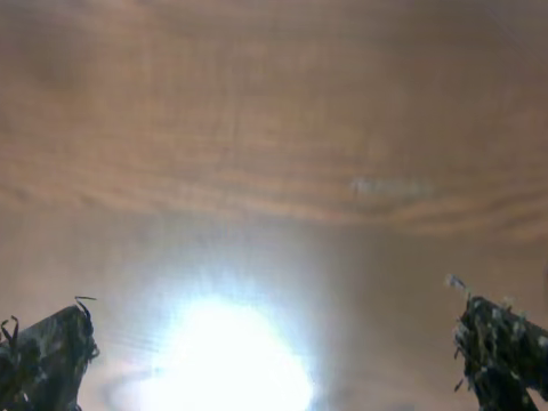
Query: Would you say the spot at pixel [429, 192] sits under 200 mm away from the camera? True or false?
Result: False
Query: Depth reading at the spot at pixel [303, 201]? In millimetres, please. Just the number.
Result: 397
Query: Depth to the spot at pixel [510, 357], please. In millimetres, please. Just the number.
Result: 72
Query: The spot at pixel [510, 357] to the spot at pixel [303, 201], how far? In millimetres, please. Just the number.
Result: 327
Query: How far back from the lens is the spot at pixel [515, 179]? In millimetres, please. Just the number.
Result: 374
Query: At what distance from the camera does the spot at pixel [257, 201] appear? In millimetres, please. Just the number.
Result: 402
